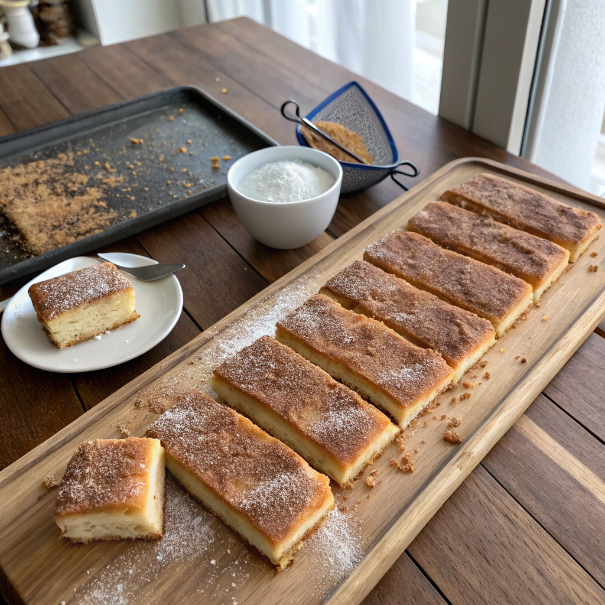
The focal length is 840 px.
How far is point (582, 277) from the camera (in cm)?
73.2
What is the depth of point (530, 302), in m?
0.714
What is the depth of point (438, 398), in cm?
65.3
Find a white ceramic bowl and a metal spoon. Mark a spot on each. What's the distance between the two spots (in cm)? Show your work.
White ceramic bowl: at (285, 214), depth ≈ 75.0 cm
Metal spoon: at (315, 129), depth ≈ 82.0 cm
Gap across the image ≈ 9.5 cm
Depth gap = 82.0 - 75.0 = 7.0 cm
Total distance = √(gap across the image² + depth gap²) = √(9.5² + 7.0²) = 11.8 cm
